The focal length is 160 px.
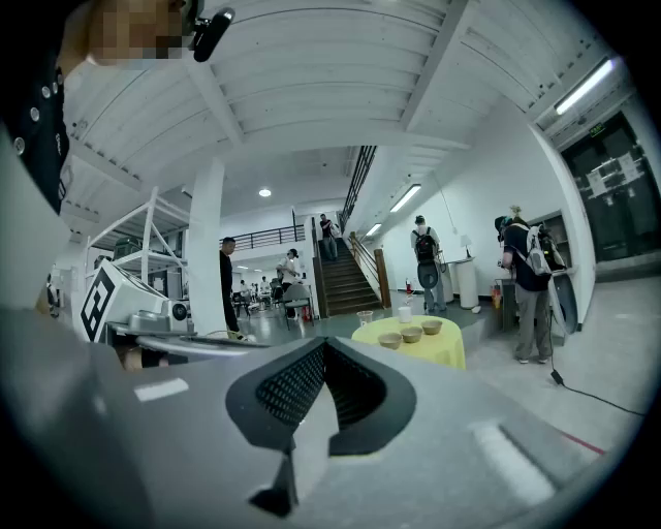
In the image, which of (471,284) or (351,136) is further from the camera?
(471,284)

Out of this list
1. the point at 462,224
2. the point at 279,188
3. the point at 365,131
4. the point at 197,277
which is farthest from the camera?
the point at 279,188

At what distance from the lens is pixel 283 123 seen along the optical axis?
135.0 cm

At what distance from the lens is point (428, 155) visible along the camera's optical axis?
2.060m

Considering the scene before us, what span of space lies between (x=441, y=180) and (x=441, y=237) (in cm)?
110.0

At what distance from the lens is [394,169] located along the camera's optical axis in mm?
2231

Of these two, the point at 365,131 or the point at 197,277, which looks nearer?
the point at 197,277

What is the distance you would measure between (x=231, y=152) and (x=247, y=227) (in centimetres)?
607.5

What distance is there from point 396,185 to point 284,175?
4791 millimetres

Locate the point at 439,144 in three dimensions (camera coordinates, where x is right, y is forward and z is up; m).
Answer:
(1.743, 1.782, 1.811)

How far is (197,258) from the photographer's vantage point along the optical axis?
3.772ft

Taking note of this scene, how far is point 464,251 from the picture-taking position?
2.154m

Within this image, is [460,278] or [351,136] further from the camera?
[460,278]

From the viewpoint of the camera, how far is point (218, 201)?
140.5 centimetres

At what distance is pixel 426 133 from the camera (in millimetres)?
1437

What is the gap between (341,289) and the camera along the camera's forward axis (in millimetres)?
3731

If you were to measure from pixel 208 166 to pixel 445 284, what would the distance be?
3.811 m

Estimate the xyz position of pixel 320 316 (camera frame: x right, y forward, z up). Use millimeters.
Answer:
(-141, 2918, -1106)

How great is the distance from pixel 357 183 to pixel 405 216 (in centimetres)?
157.5

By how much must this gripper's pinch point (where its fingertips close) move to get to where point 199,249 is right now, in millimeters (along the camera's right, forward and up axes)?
(-1146, 1062, 146)

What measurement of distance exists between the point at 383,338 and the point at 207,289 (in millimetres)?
1447

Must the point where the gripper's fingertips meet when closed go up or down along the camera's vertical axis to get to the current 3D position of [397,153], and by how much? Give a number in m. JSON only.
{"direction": "up", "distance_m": 1.559}

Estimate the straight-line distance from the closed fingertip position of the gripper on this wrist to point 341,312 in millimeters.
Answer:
3169

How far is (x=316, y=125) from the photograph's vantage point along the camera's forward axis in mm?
1380

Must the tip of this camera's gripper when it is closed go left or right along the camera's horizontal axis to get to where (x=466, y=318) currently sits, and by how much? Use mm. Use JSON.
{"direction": "right", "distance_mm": 1739}

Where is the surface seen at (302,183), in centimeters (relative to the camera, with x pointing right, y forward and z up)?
(-117.0, 658.8, 347.1)

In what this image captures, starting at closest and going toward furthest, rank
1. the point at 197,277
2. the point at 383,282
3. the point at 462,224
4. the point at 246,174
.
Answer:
1. the point at 197,277
2. the point at 462,224
3. the point at 383,282
4. the point at 246,174
